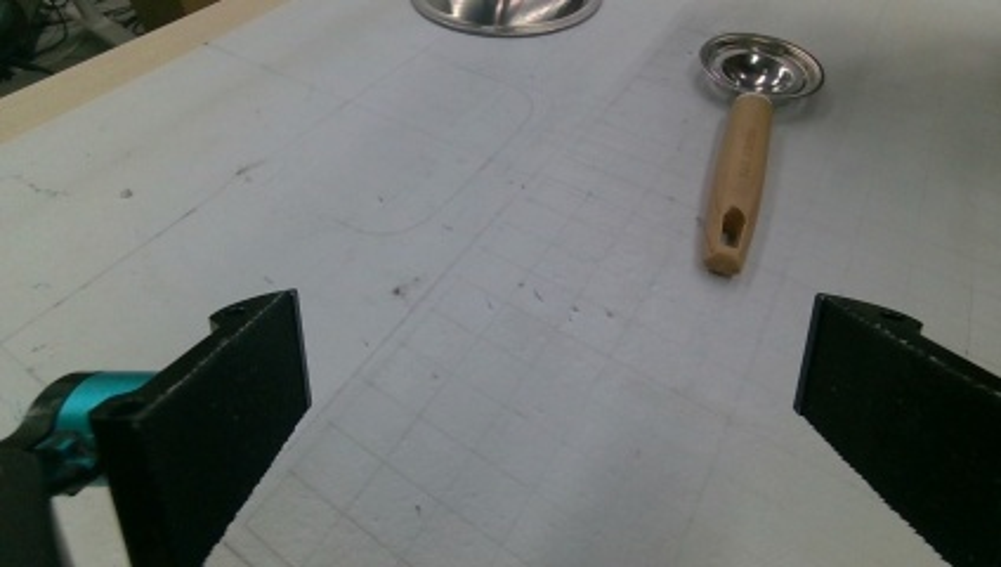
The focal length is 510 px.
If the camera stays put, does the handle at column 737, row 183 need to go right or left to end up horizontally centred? left
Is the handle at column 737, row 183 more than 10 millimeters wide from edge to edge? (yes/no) yes
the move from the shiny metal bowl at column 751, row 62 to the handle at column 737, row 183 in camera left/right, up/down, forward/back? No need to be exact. 47 millimeters left; 93 millimeters down; 82 millimeters back
